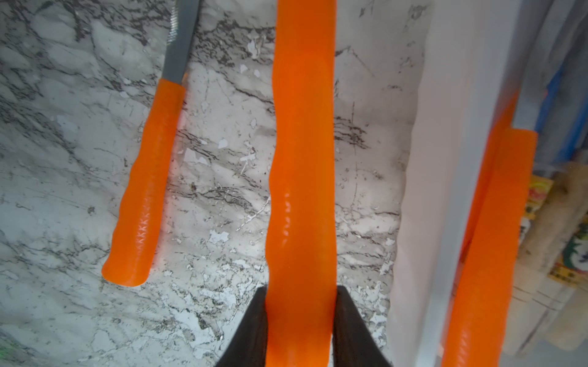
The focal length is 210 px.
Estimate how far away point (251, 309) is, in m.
0.079
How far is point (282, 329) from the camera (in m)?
0.076
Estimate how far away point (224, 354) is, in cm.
6.1
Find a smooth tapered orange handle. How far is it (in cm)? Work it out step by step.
Location: (127, 265)
Opposite edges: (121, 285), (177, 84)
Apparent span = sqrt((177 - 121)^2 + (285 - 84)^2) = 209 px
Physical span ≈ 14.3 cm
Depth = focal length * physical span / apparent span = 210 * 14.3 / 209 = 14.4 cm
